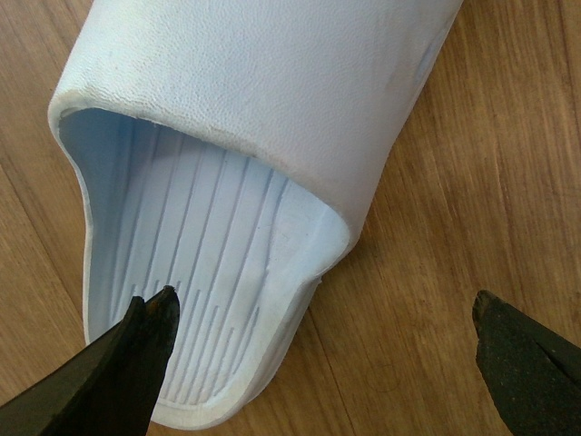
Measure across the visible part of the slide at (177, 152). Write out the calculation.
Real span ≈ 8.1 cm
Edge pixels: (52, 97), (360, 233)
Span in pixels = √((360 − 52)² + (233 − 97)²) = 337 px
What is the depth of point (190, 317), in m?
0.14
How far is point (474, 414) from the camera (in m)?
0.15
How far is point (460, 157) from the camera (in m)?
0.12
